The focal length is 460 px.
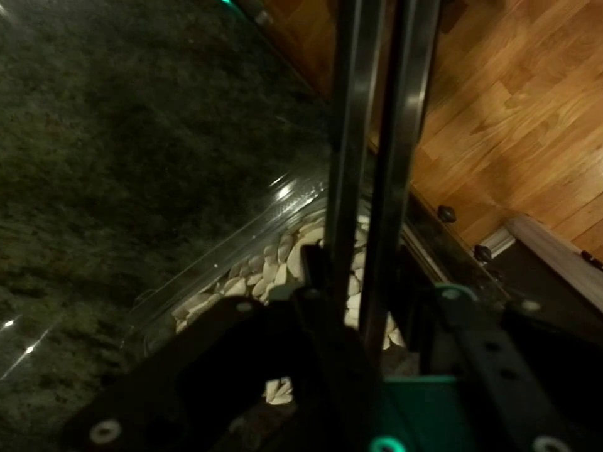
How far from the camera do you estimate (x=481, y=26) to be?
1.06 metres

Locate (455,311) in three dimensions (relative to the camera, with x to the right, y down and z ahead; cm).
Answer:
(3.9, 2.2, 12.2)

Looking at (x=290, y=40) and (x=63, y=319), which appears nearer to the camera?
(x=63, y=319)

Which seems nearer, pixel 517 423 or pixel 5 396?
pixel 517 423

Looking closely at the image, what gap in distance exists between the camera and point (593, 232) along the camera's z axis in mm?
1226

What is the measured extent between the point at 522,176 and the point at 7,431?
116.2cm

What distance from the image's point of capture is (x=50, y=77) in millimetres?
275

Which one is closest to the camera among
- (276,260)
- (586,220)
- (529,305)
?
(529,305)

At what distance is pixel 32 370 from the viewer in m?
0.35

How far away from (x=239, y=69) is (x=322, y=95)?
2.04 inches

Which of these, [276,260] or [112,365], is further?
[112,365]

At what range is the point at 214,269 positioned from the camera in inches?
9.65

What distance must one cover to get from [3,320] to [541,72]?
115.6 cm

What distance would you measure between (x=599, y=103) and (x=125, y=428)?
50.97 inches

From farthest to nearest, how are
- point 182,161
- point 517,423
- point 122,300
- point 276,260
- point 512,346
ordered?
point 122,300, point 182,161, point 276,260, point 512,346, point 517,423

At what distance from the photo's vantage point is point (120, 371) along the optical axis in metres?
0.34

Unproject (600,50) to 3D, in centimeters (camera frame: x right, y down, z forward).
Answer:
(65.8, -38.8, 107.2)

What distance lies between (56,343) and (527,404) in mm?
345

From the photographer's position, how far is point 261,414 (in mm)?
345

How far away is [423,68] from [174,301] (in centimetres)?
18.3

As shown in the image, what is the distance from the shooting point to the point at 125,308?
1.072ft

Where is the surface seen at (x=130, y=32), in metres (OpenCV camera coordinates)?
(-0.101, -0.114, 0.266)

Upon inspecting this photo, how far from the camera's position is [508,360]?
0.10 m
